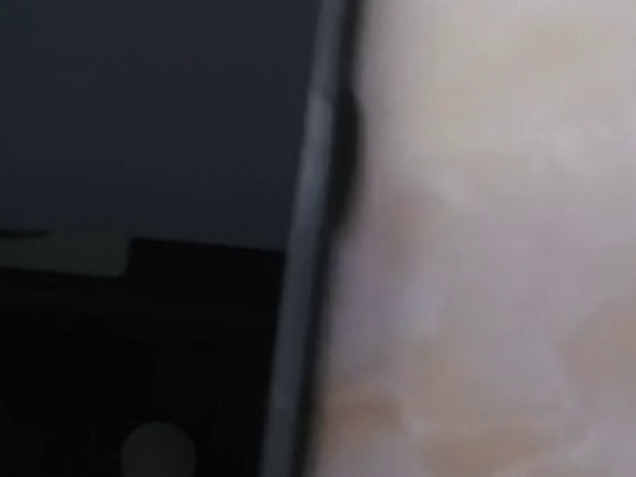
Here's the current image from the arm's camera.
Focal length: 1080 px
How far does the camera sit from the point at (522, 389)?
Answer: 13.0 centimeters or so.
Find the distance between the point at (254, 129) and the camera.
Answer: The camera is 12.8 centimeters from the point at (254, 129).
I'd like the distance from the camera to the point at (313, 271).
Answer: About 12.3 centimeters from the camera.
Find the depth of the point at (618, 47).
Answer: Close to 14.1 centimeters.
